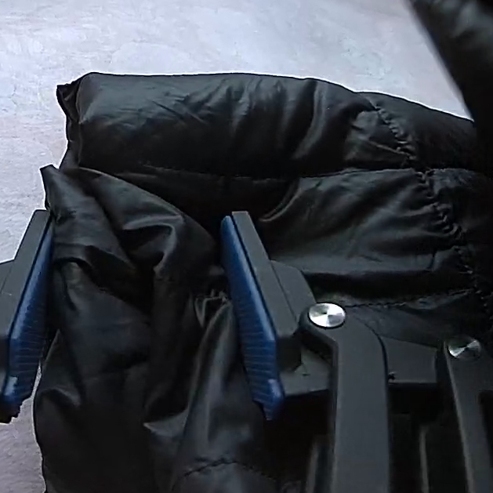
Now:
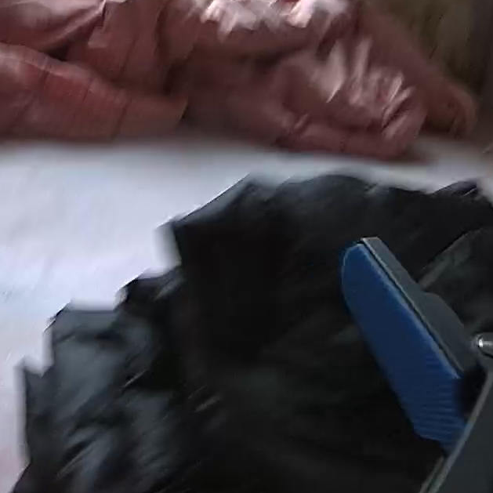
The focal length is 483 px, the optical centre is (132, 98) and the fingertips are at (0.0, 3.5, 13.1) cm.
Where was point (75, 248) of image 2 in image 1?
[12, 20]
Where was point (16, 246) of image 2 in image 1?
out of view
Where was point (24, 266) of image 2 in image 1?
out of view
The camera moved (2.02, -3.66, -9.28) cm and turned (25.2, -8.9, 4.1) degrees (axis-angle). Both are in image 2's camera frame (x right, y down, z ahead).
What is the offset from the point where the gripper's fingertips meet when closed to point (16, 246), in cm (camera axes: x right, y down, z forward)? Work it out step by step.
In image 1: out of view, so can't triangulate
Depth: about 34.5 cm
Right of the camera: about -8.7 cm
Down from the camera: about 11.1 cm
Offset = (right, down, depth) - fingertips = (-8.7, 11.1, 34.5) - (0.0, 3.5, 13.1) = (-8.7, 7.6, 21.4) cm
Between the fingers? no
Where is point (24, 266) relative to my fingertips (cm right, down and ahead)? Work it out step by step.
In image 1: out of view, so can't triangulate
Depth: about 32.1 cm
Right of the camera: about -7.6 cm
Down from the camera: about 11.8 cm
Offset = (right, down, depth) - fingertips = (-7.6, 11.8, 32.1) - (0.0, 3.5, 13.1) = (-7.6, 8.3, 19.0) cm
Between the fingers? no
